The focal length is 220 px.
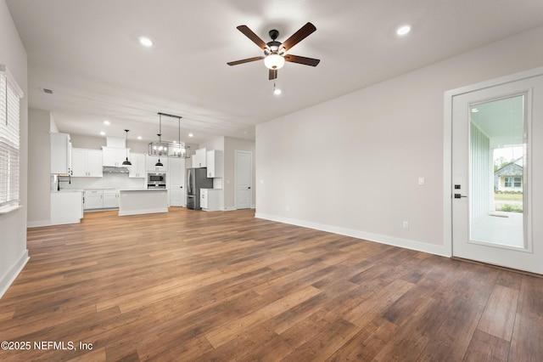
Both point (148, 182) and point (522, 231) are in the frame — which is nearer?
point (522, 231)

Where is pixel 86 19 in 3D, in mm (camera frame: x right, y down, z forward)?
(-2077, -1811, 2502)

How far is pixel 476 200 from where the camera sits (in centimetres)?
316

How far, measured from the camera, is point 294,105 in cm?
537

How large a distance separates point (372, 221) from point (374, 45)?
9.47 feet

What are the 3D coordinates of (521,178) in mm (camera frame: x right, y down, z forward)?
(3146, -27, 2812)

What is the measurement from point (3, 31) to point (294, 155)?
4.98m

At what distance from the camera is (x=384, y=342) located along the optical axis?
1.55 meters

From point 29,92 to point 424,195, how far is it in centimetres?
759

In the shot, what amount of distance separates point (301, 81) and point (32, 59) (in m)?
4.15

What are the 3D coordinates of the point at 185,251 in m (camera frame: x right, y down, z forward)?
(-1.37, 1.12, 3.56)

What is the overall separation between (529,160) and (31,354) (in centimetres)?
502

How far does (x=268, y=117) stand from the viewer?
6363 mm

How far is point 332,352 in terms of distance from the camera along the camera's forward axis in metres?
1.46

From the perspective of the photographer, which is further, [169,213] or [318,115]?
[169,213]

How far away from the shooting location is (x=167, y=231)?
196 inches

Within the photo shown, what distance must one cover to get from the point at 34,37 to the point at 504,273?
6.51 meters

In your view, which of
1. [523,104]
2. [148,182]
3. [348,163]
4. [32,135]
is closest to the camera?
[523,104]

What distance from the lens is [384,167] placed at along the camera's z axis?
4043 millimetres

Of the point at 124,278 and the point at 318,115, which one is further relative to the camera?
the point at 318,115

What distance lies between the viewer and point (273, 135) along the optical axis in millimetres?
6559

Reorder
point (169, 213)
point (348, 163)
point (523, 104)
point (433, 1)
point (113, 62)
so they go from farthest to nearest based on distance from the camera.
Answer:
point (169, 213) > point (348, 163) > point (113, 62) > point (523, 104) > point (433, 1)

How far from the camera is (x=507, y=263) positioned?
2.83 metres
